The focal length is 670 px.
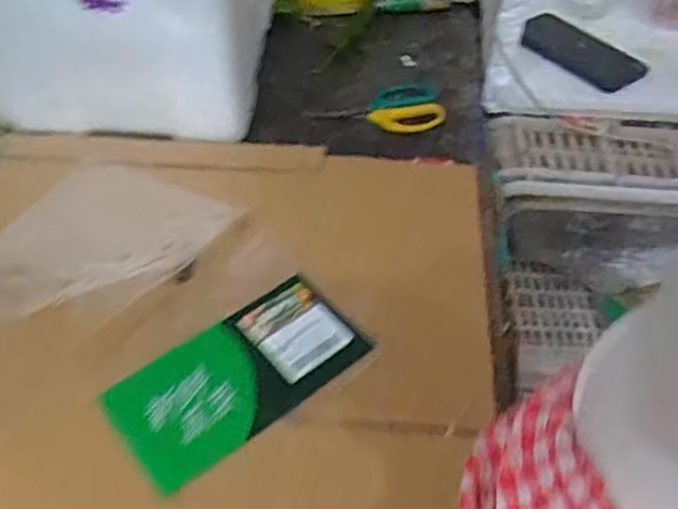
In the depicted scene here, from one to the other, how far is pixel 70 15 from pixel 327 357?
13.68 inches

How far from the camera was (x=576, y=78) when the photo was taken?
70.5 cm

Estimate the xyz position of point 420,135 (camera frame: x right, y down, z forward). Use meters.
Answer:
(0.082, -0.120, 0.669)

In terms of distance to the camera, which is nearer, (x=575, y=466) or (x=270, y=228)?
(x=575, y=466)

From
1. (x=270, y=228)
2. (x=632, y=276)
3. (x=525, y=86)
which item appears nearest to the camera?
(x=270, y=228)

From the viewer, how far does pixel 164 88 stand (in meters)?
0.615

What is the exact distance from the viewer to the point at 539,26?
0.715 m

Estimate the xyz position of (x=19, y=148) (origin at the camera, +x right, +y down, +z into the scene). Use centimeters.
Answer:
(-30.0, -10.0, 62.5)

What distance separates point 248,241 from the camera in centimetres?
58.0

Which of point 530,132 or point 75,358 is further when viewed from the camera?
point 530,132

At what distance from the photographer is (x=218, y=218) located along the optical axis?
58.4cm

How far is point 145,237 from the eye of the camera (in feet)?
1.912

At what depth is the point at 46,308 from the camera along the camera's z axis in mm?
484

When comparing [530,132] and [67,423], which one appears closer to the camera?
[67,423]

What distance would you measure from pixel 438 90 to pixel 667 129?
9.80 inches

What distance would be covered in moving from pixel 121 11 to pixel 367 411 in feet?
1.222

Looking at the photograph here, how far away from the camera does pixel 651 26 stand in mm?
730

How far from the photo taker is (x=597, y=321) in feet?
3.132

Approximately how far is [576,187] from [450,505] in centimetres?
37.5

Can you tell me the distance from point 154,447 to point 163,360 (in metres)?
0.066

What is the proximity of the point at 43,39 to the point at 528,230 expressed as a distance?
63.8 cm

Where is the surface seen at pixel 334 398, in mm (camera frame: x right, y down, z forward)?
(-3, 104, 482)

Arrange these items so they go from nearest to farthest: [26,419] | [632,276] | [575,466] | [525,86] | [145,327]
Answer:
[575,466]
[26,419]
[145,327]
[525,86]
[632,276]
